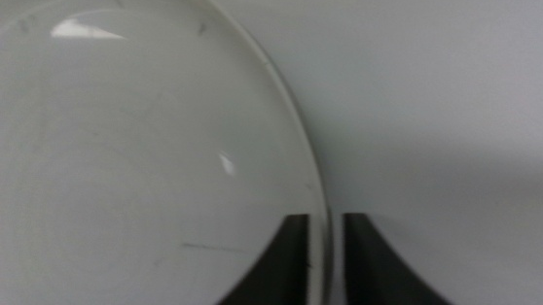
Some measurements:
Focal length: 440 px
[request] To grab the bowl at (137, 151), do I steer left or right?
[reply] left
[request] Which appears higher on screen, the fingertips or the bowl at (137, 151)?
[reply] the bowl at (137, 151)
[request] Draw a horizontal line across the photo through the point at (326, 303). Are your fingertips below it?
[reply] no
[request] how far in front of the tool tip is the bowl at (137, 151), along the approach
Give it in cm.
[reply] about 3.2 cm
